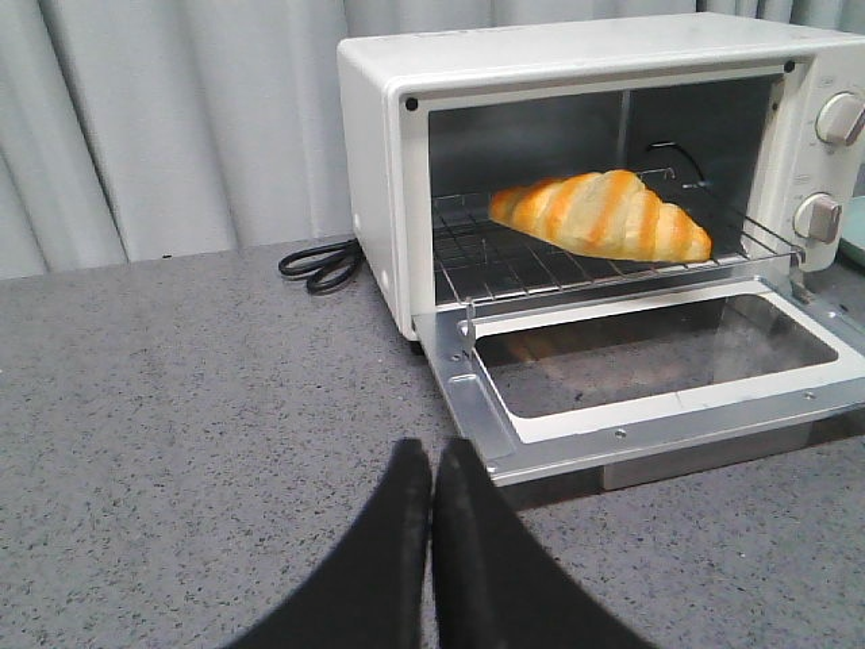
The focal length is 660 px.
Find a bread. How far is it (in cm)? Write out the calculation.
Position in the image: (592, 215)
Endpoints: (489, 210), (689, 217)
Size in pixels = sqrt((689 - 489)**2 + (217 - 210)**2) = 200 px
Actual size ~ 13.9 cm
Depth = focal length * actual size / size in pixels = 660 * 13.9 / 200 = 45.9 cm
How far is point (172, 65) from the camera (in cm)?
58.7
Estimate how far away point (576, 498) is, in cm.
36.8
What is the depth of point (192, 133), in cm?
62.2
